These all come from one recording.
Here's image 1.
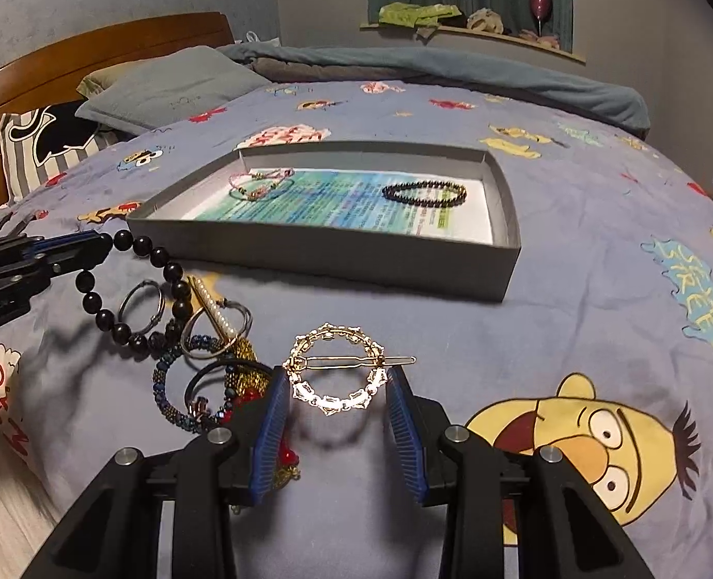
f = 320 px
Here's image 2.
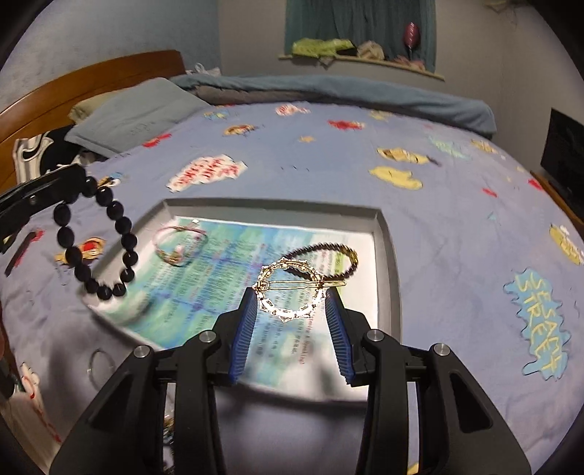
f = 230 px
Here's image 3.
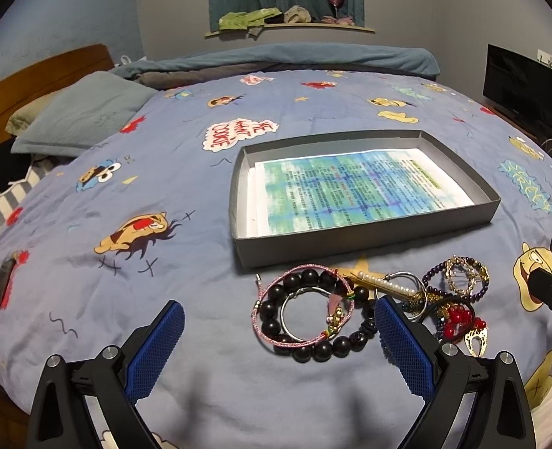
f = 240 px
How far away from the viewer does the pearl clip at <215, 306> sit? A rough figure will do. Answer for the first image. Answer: About 19 centimeters.
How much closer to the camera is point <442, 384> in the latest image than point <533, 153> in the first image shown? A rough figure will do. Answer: 35 centimeters.
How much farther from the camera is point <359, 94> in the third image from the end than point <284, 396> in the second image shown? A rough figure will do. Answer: 68 centimeters.
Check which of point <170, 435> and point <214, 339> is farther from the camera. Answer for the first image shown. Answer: Point <214, 339>.
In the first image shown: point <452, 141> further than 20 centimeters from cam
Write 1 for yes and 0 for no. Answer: 1
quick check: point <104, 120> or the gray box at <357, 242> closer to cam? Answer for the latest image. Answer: The gray box at <357, 242>.
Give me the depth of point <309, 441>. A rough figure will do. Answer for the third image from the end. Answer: About 13 centimeters.
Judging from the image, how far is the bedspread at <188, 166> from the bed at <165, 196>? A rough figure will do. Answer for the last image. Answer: About 8 centimeters.
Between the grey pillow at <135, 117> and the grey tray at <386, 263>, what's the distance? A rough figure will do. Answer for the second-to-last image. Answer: About 103 centimeters.
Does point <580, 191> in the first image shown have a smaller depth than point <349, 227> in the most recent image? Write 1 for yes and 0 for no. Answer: 0
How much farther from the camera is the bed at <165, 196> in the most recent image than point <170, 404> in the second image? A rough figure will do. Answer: 21 centimeters.
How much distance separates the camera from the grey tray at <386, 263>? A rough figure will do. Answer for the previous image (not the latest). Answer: About 18 centimeters.
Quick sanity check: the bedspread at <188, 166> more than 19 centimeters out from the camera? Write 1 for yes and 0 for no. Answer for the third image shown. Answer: 1
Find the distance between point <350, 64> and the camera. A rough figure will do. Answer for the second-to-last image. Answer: About 158 centimeters.
